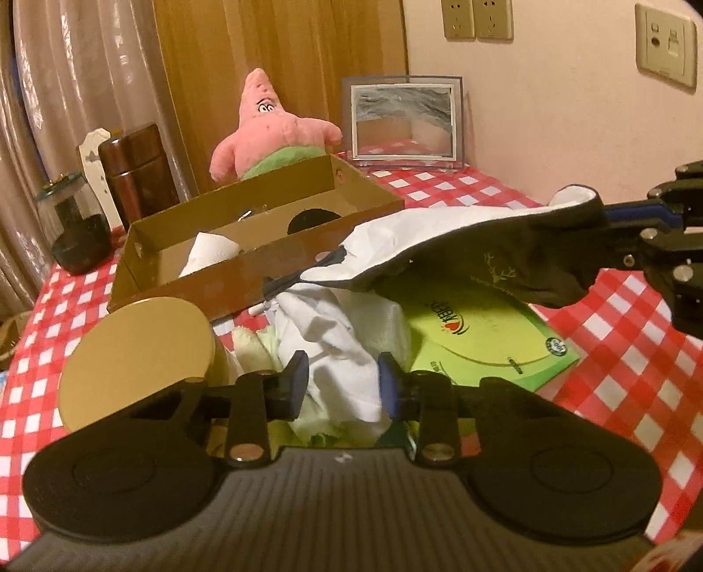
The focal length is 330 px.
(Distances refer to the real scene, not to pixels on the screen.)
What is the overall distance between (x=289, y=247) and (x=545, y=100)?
0.412 m

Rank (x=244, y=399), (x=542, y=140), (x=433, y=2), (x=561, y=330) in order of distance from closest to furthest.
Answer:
(x=244, y=399) < (x=561, y=330) < (x=542, y=140) < (x=433, y=2)

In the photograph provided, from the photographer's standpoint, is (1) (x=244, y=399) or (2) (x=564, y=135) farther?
(2) (x=564, y=135)

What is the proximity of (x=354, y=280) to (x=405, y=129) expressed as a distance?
1.538 ft

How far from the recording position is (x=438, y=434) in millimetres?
66

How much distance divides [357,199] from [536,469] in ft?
1.428

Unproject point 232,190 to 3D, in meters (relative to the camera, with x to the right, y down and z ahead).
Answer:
(-0.166, -0.132, 0.459)

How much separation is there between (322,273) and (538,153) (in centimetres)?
43.9

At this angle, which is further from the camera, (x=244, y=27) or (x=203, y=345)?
(x=244, y=27)

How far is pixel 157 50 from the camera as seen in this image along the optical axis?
37.20 inches

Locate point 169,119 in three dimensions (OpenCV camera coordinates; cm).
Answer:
(-73.9, -67.4, 113.6)

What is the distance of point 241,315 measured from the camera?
32.8 centimetres

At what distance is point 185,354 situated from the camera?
12.4 centimetres

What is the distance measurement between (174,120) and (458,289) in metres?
1.416

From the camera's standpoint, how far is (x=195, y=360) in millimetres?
122

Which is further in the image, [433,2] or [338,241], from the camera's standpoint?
[433,2]

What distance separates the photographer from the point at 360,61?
22.65 inches

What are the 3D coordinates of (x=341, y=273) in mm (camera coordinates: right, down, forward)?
(-1, -2, 160)

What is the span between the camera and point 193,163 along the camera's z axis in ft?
1.866

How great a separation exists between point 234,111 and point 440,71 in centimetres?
40.9

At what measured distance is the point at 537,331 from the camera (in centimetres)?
16.4

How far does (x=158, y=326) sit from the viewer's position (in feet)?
0.455

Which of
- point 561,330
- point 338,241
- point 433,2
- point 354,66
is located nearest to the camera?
point 561,330
